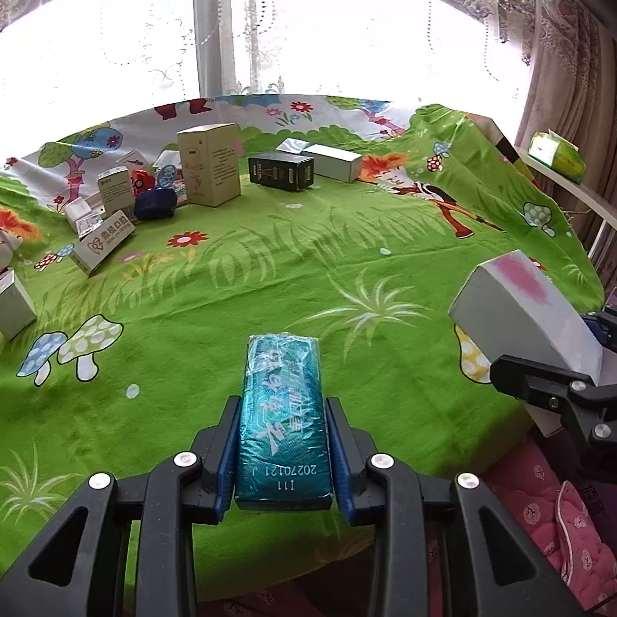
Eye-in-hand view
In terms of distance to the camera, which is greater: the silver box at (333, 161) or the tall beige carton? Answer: The silver box
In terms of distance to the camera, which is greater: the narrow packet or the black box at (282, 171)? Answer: The black box
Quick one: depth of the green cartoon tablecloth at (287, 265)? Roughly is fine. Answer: 23 centimeters
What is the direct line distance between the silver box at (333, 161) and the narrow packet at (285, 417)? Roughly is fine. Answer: 39 centimeters
